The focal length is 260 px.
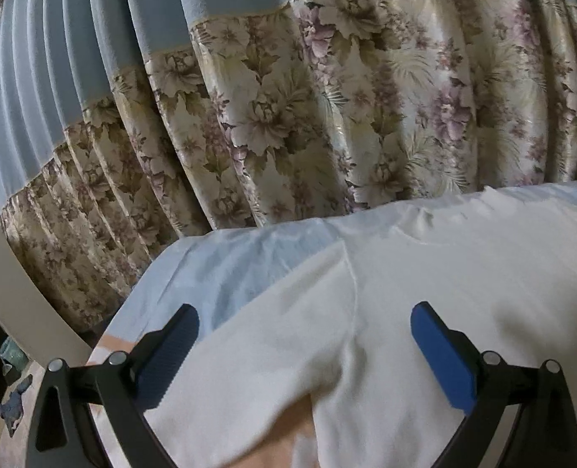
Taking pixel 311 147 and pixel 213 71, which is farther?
pixel 311 147

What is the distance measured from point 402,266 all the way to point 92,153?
91.2 cm

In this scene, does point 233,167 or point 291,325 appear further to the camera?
point 233,167

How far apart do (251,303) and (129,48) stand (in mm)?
645

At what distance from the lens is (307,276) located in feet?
0.92

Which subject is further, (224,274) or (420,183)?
(420,183)

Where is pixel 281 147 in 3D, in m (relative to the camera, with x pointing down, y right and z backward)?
(-0.190, -0.017, -0.541)

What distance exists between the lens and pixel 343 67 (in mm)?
400

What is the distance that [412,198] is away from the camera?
596 mm

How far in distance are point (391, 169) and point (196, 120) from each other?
47.9cm

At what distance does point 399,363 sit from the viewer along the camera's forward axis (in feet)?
0.55

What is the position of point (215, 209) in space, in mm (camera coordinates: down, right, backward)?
(-62, -187, -644)

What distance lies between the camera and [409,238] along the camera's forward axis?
28.0 centimetres

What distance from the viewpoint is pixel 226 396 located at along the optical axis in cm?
18.5

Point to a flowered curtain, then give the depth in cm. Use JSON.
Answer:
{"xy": [303, 113], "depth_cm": 54.5}

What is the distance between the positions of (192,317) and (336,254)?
212 millimetres

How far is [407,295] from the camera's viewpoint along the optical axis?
220mm

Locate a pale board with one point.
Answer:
[15,289]

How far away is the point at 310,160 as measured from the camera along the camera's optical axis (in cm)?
59.8
